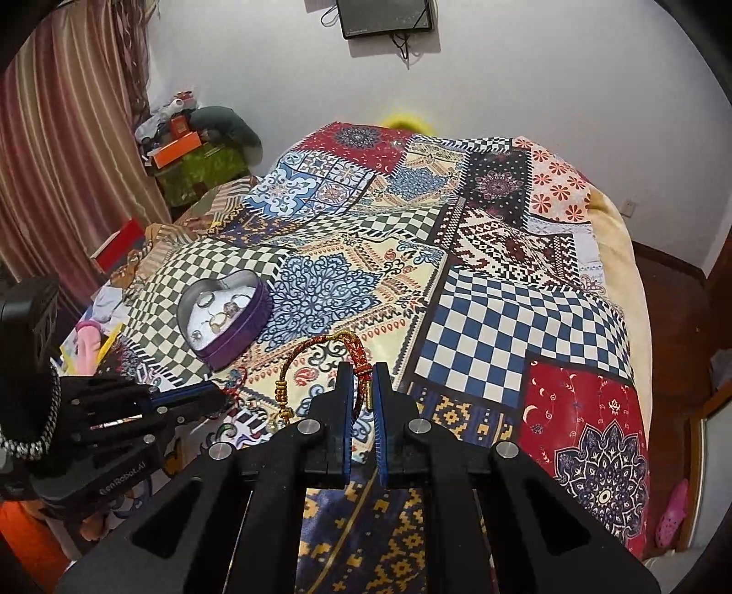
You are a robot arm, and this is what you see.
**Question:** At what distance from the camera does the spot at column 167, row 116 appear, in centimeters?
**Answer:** 108.5 centimeters

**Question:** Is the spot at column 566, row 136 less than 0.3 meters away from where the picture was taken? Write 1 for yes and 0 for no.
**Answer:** 0

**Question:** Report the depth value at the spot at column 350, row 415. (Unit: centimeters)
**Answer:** 8.7 centimeters

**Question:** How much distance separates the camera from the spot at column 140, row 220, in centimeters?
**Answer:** 138.3 centimeters

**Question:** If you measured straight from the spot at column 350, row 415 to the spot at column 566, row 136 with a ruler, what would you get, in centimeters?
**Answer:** 143.5 centimeters

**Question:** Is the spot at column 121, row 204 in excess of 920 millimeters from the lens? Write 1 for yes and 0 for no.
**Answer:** 1

